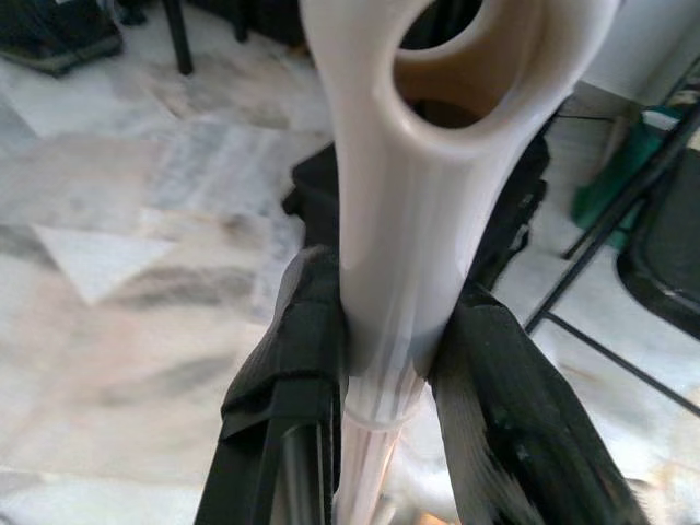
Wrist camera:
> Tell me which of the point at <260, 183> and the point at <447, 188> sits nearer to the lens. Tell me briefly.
It looks like the point at <447, 188> is nearer.
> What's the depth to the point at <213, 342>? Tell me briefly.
Depth: 83.7 cm.
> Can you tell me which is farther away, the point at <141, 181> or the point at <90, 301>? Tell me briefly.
It's the point at <141, 181>.
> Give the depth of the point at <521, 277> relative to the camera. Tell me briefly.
That's 99.1 cm.
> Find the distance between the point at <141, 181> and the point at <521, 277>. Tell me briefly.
I get 89.1 cm.
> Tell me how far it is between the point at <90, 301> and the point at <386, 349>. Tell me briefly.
About 93.1 cm.
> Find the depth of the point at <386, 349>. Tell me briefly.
It's about 8.1 cm away.
